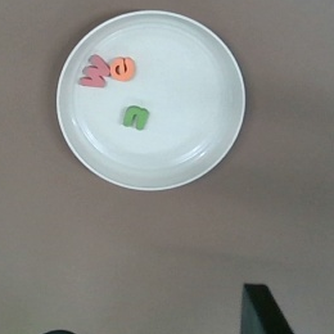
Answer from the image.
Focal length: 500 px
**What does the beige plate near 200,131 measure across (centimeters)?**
19.8 cm

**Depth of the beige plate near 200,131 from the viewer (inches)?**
21.7 in

